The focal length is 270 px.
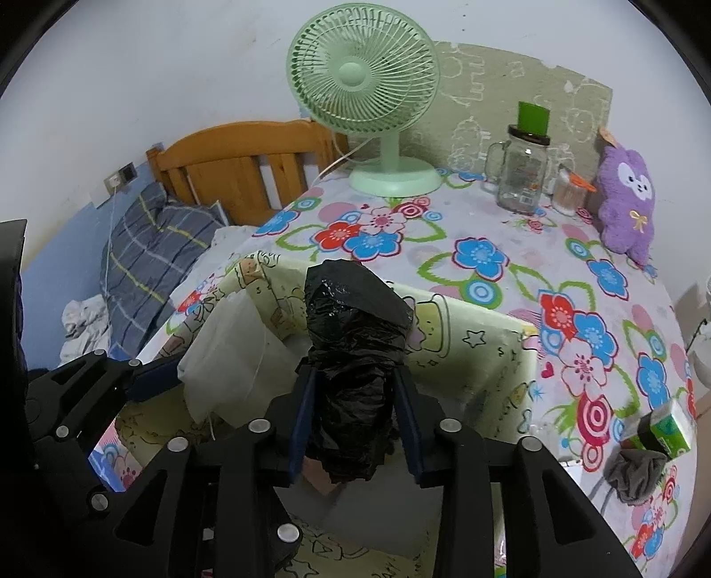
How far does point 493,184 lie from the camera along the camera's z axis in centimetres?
44.5

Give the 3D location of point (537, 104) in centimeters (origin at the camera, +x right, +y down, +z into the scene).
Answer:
(34.0, -36.9, 31.5)

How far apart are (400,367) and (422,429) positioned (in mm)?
40

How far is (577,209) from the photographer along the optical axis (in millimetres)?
364

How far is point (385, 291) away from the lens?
0.131m

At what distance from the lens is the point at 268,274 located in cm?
19.3

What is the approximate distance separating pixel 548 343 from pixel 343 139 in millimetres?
570

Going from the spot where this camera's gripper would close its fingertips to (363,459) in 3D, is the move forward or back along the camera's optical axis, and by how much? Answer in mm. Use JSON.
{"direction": "back", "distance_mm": 27}

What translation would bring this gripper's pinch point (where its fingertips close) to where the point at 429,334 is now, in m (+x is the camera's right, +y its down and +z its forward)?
(0.043, -0.019, 0.027)

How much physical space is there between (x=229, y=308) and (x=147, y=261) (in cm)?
81.2

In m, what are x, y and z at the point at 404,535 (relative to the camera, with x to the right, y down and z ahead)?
(0.034, 0.153, 0.131)

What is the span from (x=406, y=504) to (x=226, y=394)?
0.136m

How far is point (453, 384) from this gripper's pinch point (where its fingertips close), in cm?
8.7

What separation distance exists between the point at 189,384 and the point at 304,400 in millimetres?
71

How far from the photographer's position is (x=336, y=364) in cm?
11.6

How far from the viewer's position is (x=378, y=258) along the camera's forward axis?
0.320m

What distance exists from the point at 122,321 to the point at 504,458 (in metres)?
0.922

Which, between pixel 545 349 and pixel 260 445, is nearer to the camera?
pixel 260 445

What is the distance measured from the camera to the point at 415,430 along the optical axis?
7.7cm

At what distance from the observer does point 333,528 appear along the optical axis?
13.8 cm

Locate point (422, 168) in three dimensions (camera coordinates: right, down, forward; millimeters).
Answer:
(129, -254, 454)

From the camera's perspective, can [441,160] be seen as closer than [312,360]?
No

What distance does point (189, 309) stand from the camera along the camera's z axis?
0.296 m

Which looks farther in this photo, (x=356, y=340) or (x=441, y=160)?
(x=441, y=160)

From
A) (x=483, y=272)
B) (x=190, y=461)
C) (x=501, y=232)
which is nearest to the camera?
(x=190, y=461)

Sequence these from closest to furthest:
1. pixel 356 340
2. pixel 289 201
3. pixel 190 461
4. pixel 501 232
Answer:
pixel 190 461, pixel 356 340, pixel 501 232, pixel 289 201

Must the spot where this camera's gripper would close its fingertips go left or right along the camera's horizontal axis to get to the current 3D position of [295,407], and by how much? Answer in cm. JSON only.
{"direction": "left", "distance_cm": 2.1}
